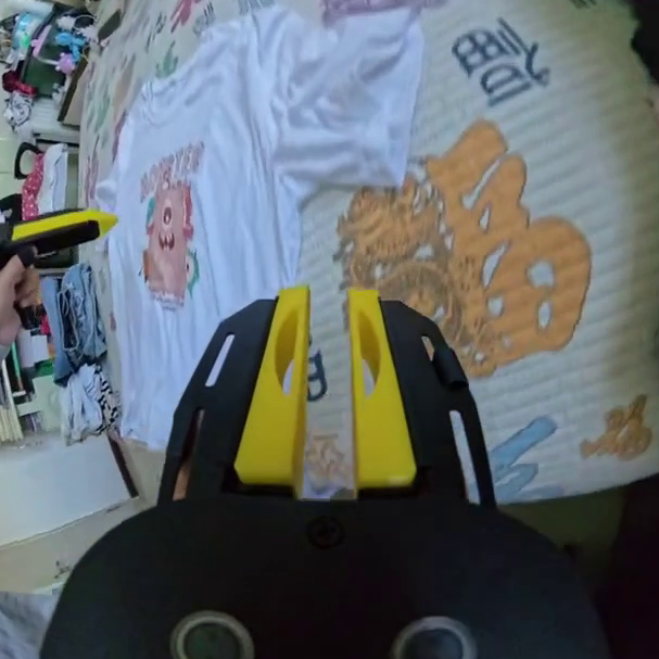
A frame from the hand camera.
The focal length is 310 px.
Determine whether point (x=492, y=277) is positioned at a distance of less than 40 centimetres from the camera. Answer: Yes.
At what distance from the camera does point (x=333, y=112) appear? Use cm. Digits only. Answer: 20.6
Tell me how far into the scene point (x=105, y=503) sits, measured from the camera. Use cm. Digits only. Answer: 208.7
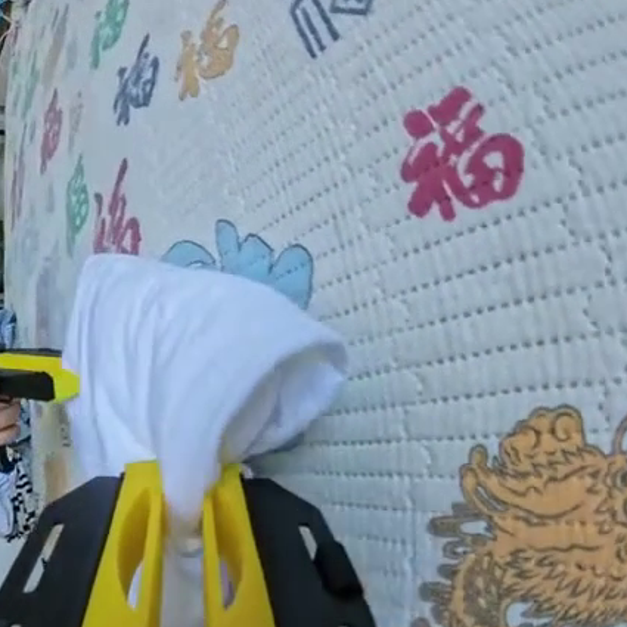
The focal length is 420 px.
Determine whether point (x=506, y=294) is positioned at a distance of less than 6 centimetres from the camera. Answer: No.
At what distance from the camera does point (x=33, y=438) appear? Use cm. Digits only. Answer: 56.7
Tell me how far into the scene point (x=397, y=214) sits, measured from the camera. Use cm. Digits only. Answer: 15.2
